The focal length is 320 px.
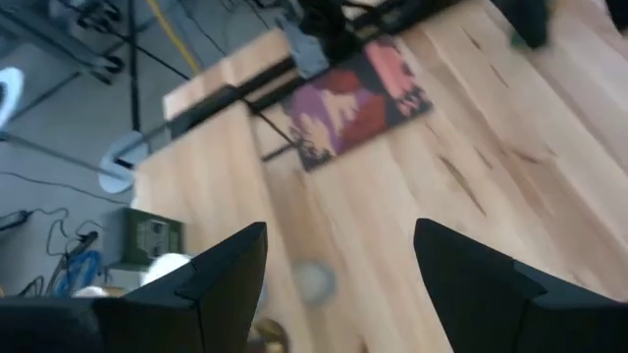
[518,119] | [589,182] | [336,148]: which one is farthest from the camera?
[336,148]

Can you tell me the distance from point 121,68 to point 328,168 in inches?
95.54

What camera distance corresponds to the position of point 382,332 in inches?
15.64

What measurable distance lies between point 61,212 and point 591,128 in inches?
100.83

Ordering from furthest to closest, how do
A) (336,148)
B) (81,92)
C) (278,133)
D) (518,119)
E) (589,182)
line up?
(81,92)
(278,133)
(336,148)
(518,119)
(589,182)

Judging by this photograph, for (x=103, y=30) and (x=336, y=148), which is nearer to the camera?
(x=336, y=148)

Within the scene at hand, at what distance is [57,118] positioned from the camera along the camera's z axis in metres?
2.40

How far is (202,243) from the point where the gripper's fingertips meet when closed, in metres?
0.30

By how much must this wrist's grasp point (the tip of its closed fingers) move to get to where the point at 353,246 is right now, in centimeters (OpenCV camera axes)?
(4.2, 7.5, 33.7)

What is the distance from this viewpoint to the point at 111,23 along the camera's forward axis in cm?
251.7

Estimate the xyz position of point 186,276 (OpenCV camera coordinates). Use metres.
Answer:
(-0.027, 0.020, 0.067)

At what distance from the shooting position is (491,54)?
18.21 inches

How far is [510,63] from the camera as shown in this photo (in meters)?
0.45

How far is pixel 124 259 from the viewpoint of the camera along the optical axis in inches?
11.99

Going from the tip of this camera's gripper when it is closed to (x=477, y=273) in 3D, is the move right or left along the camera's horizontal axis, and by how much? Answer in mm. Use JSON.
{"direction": "right", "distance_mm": 27}

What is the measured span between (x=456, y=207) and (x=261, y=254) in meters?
0.38

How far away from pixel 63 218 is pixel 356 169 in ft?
7.35

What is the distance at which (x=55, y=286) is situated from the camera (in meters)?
1.79

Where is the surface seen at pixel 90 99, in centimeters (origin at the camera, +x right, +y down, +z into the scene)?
(-165.4, -59.0, 230.7)

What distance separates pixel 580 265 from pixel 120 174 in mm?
2136

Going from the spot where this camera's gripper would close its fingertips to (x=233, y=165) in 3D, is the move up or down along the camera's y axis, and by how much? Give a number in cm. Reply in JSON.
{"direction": "up", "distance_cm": 3.7}

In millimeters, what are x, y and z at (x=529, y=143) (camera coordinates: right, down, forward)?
(273, -47, 404)

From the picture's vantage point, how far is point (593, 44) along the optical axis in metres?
0.41

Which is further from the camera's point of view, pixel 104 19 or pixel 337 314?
pixel 104 19

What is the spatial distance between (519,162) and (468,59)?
176mm

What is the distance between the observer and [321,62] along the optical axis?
21.63 inches
